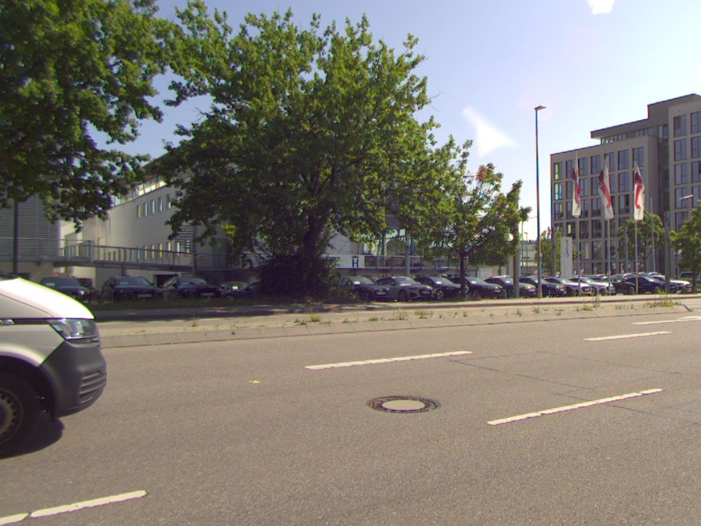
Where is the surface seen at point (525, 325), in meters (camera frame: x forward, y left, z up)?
(13.34, -3.79, -1.30)

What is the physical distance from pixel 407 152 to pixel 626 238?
49035 millimetres

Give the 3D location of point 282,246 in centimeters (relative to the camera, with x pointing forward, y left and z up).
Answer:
(2868, 302, 73)

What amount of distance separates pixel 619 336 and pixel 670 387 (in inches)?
183

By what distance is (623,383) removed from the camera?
7.33m

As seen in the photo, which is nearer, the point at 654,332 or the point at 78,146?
the point at 654,332

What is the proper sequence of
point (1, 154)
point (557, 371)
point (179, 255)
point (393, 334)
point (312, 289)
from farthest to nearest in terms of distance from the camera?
point (179, 255) > point (312, 289) > point (1, 154) > point (393, 334) > point (557, 371)

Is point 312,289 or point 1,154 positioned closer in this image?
point 1,154

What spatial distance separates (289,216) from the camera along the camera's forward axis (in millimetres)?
24781

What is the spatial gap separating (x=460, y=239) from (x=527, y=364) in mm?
23547

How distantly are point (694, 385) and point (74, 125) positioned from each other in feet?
56.2

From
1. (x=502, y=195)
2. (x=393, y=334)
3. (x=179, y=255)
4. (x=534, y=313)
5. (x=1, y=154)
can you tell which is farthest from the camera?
(x=179, y=255)

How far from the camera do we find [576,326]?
43.4 ft

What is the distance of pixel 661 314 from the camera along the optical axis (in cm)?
1603

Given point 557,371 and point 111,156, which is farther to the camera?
point 111,156

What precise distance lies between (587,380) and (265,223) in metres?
23.4

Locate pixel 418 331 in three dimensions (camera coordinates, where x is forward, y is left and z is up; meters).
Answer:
(12.08, -1.32, -1.27)

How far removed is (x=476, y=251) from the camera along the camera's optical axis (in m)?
34.7

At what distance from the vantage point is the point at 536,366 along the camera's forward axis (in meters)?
8.32

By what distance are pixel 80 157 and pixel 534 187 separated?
886 inches

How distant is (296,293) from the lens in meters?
27.3

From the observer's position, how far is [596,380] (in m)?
7.42

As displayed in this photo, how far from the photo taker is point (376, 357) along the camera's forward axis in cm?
904
